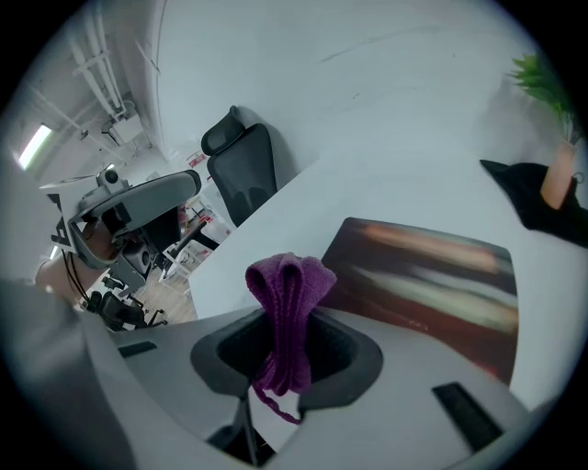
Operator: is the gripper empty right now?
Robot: No, it's holding something.
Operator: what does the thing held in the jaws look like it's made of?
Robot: It looks like a soft, fuzzy fabric, like a towel.
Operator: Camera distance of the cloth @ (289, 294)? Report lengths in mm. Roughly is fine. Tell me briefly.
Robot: The range from the camera to the cloth @ (289, 294) is 92mm.
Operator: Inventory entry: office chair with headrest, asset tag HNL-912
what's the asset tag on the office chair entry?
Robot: The office chair's asset tag is HNL-912.
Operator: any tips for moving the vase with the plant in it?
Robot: Grip it gently around the body and keep it upright so it doesn't tip over.
